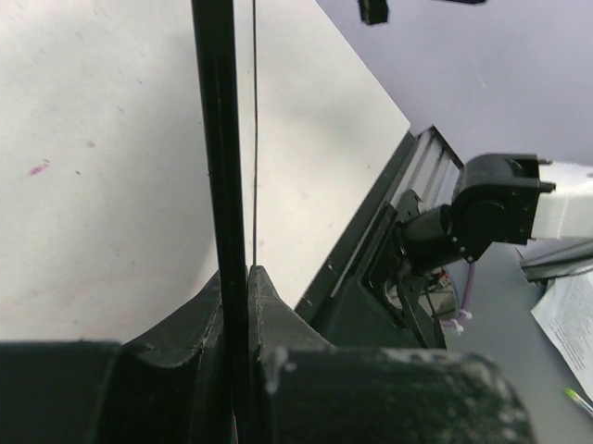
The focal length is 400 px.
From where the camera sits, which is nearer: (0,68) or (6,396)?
(6,396)

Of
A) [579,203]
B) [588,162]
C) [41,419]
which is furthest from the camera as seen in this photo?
[588,162]

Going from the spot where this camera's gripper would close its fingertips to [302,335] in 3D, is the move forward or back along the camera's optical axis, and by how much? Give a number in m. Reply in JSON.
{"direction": "back", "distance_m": 0.065}

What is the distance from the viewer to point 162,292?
0.842 ft

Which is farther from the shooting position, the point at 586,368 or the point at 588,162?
the point at 586,368

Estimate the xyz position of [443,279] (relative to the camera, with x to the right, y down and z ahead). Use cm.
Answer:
(17.7, 7.1, 50.5)

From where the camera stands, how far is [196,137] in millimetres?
334

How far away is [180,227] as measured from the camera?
28.7cm

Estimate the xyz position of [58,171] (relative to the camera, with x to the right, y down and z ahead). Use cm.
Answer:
(-15.1, -3.2, 24.1)

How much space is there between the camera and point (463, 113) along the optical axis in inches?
26.10

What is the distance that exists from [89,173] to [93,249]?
0.177 ft

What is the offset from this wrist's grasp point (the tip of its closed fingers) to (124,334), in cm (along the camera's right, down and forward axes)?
(-8.3, 4.8, 8.1)

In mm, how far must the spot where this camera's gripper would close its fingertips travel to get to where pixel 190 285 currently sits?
139

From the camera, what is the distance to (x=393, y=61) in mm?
657

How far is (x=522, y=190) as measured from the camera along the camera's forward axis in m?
0.36

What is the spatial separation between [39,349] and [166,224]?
258 mm

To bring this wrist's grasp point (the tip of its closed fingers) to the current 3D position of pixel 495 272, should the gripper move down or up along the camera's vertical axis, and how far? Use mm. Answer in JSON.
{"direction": "down", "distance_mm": 58}

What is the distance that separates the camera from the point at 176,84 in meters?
0.34

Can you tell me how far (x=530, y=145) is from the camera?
0.65 m

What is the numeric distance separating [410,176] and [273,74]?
24.2 centimetres

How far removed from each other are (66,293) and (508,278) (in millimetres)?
639

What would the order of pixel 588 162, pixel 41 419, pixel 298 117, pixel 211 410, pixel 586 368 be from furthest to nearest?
pixel 586 368, pixel 588 162, pixel 298 117, pixel 211 410, pixel 41 419

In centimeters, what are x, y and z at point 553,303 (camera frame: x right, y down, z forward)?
(42.8, 13.8, 70.7)

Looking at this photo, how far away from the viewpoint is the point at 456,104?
0.66 meters

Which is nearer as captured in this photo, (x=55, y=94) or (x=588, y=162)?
(x=55, y=94)

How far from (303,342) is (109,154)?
0.25 m

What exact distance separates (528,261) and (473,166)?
0.40 metres
